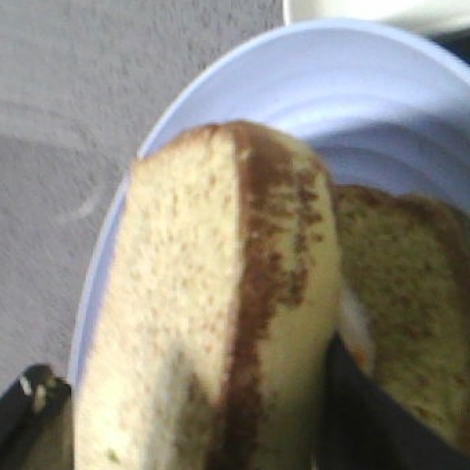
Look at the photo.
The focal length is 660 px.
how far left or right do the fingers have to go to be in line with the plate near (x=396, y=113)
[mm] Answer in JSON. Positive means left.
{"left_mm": -58}
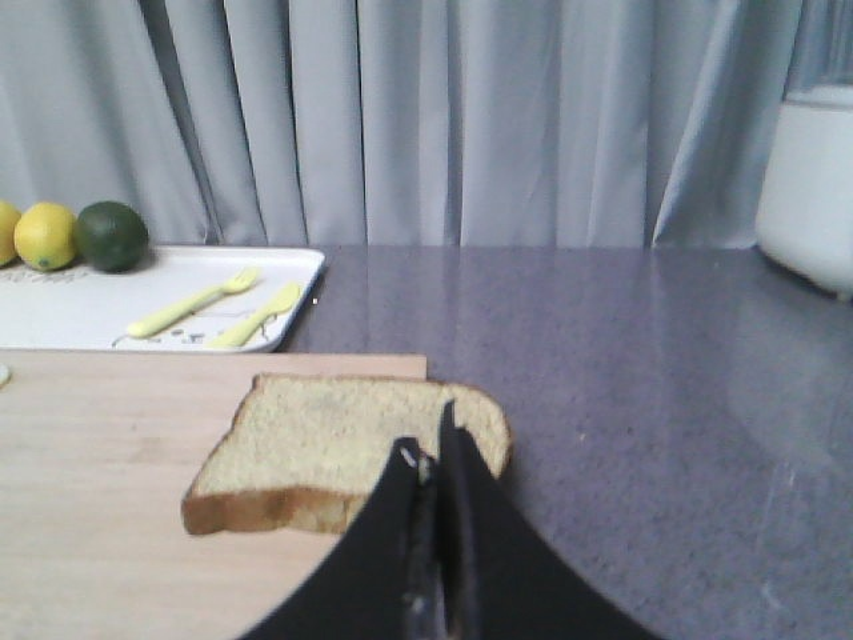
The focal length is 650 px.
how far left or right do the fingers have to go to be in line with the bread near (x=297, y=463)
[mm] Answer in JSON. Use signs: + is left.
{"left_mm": 61}
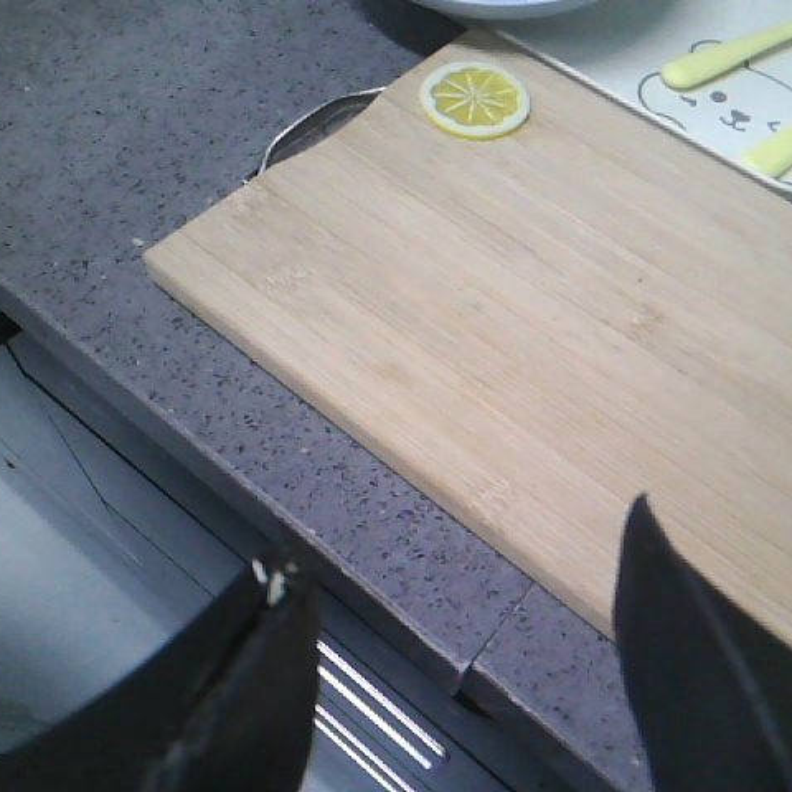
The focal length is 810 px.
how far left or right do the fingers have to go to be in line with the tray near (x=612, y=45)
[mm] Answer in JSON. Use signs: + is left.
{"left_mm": -94}
